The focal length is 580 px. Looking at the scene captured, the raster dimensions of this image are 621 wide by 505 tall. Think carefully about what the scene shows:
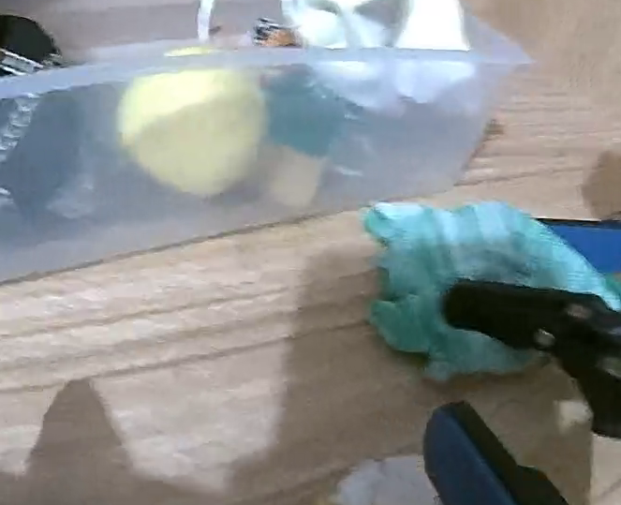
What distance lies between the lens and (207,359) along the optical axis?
0.540ft

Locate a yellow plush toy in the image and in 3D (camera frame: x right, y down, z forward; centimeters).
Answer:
[194, 127], at (-3.1, -3.4, 15.3)

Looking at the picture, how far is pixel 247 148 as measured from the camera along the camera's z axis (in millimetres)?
171

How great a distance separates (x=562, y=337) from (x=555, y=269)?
0.180 feet

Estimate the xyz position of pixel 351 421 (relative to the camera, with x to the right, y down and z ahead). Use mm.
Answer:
(13, 49, 164)

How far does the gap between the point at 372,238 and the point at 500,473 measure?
5.62 inches

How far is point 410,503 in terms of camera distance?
13.8 centimetres

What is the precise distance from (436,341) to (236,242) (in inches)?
3.03

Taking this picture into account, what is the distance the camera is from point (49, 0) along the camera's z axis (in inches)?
9.29

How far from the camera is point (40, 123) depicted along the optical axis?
12.3 centimetres

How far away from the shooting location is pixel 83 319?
16.1 centimetres

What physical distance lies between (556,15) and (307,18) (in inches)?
12.26

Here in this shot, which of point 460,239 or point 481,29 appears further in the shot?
point 481,29

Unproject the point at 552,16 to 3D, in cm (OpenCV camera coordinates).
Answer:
(20.6, -18.7, 41.5)

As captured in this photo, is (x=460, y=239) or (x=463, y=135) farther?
(x=463, y=135)

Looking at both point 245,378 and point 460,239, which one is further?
point 460,239

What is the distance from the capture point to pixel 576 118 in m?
0.371

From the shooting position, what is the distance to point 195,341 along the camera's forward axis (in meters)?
0.167

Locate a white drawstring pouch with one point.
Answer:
(381, 1)
